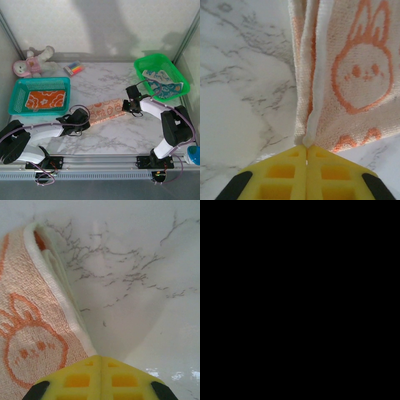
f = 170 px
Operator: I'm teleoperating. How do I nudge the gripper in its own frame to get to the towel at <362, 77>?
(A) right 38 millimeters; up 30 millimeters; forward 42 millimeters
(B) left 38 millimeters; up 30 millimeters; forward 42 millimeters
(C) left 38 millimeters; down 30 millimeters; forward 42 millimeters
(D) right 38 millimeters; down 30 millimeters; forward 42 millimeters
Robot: A
